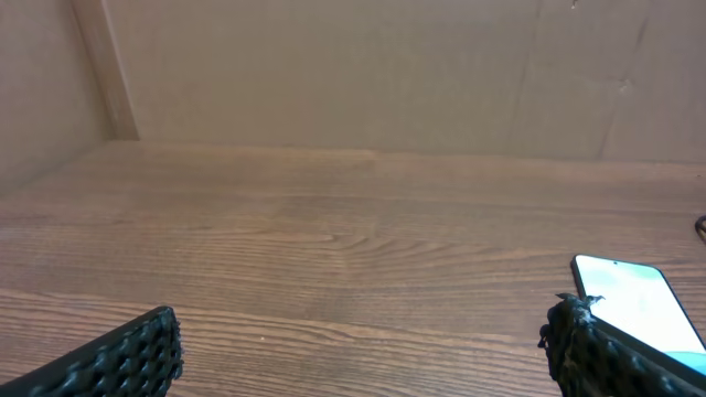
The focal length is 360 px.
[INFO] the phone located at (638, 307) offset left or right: Right by 24.3 cm
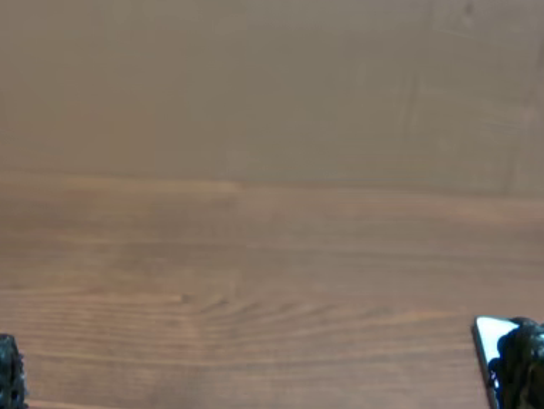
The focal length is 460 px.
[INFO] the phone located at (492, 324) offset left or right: Right by 20.2 cm
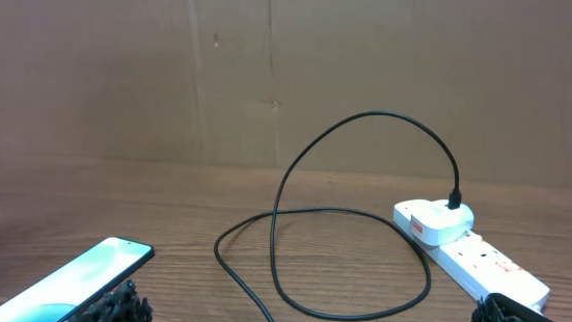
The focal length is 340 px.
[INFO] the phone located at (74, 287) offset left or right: Left by 25.6 cm
